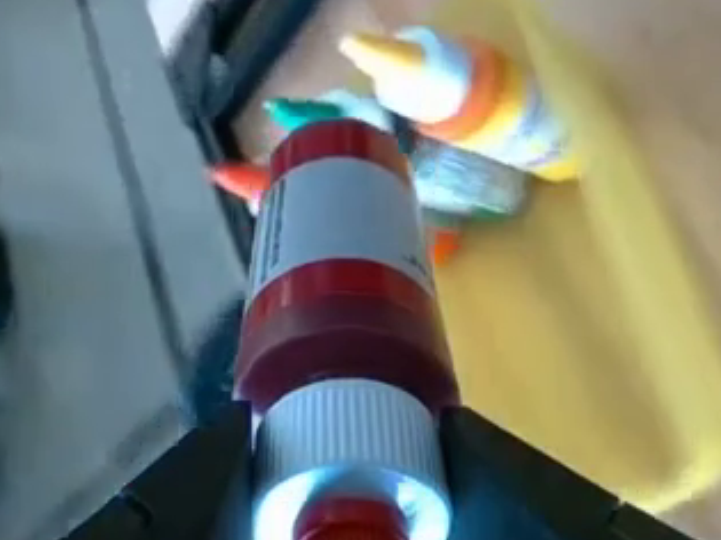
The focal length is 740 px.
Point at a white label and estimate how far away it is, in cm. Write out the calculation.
Position in the image: (342, 213)
Opposite edges: (257, 229), (417, 223)
Apparent span = sqrt((417 - 257)**2 + (229 - 223)**2) = 160 px
Physical span ~ 3.0 cm
Depth = focal length * physical span / apparent span = 740 * 3.0 / 160 = 13.9 cm
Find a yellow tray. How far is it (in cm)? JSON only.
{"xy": [596, 369], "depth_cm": 27.6}
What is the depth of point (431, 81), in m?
0.218
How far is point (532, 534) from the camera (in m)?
0.073
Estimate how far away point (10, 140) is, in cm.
351.5
